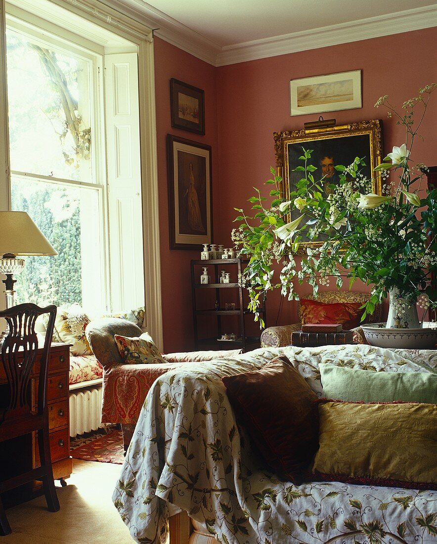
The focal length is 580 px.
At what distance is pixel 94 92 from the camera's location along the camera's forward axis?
5254 mm

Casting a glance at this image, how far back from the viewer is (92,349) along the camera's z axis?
368 centimetres

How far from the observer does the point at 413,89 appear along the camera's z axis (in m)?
5.54

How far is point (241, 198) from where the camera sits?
249 inches

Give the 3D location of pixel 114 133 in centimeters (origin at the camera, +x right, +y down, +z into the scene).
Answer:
(-94, -126, 530)

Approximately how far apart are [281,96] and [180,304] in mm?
2414

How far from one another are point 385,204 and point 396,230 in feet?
0.40

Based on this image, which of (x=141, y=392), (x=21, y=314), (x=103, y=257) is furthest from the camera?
(x=103, y=257)

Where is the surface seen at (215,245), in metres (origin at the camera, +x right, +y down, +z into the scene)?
(-0.03, -0.28, 6.04)

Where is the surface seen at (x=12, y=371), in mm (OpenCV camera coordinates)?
(-1046, 506, 2965)

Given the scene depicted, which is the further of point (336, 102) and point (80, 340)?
point (336, 102)

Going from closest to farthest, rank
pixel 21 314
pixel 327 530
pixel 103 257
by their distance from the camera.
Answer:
1. pixel 327 530
2. pixel 21 314
3. pixel 103 257

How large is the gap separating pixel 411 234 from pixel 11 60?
347 cm

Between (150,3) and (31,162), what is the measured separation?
1.77 meters

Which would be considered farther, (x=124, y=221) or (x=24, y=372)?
(x=124, y=221)

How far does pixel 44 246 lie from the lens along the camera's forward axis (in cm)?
336

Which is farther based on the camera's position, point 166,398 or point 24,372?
point 24,372

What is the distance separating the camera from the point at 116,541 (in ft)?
8.97

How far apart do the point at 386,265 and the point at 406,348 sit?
0.41 meters

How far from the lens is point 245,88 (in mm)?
6293

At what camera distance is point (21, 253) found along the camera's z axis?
325 centimetres

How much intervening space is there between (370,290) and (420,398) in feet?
11.8

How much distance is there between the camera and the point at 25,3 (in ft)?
14.5
